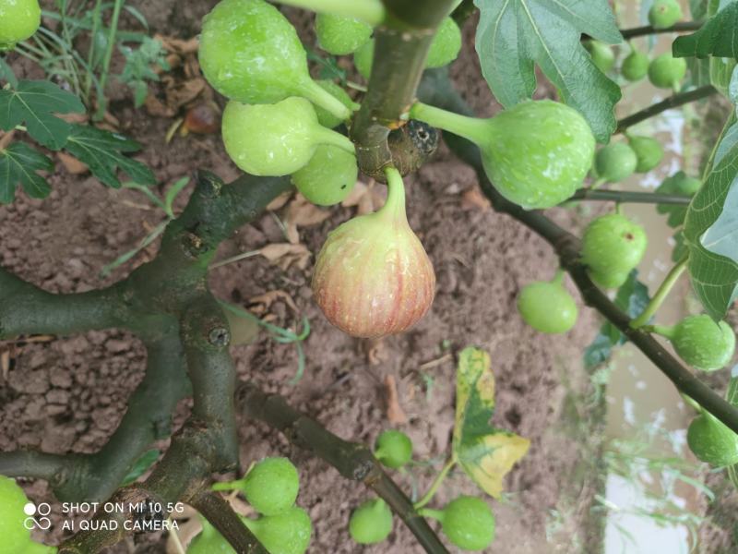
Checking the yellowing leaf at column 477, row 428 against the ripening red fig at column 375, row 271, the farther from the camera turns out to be the yellowing leaf.
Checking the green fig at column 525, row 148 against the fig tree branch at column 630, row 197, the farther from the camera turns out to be the fig tree branch.
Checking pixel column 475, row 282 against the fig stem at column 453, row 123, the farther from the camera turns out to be pixel column 475, row 282.
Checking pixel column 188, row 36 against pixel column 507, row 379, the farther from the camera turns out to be pixel column 507, row 379.
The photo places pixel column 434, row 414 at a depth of 77.7 cm.
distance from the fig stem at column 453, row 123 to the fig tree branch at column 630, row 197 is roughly 30.9 cm
